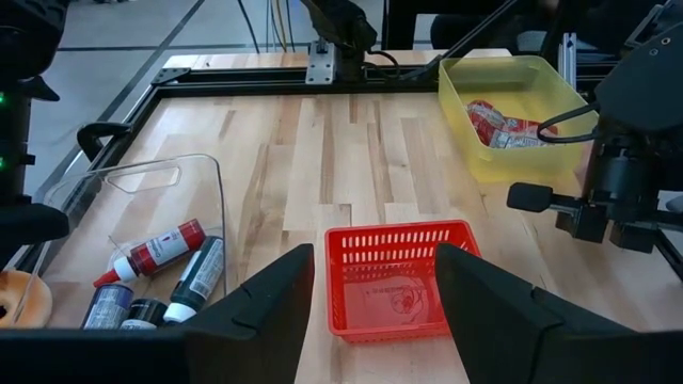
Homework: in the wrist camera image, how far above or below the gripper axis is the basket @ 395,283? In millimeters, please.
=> Down 165 mm.
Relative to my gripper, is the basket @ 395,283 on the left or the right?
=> Right.
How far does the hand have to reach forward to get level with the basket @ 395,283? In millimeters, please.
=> 227 mm.
